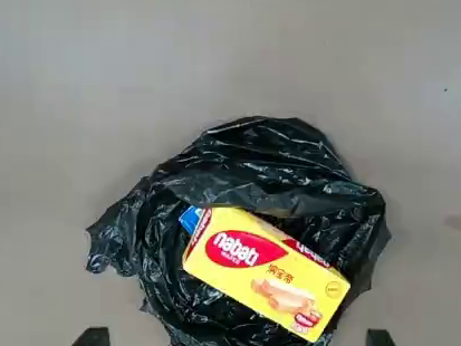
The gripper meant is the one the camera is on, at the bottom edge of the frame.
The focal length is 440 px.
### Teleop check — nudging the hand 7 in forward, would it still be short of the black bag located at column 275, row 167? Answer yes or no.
Yes

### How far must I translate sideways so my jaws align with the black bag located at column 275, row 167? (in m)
right 0.017

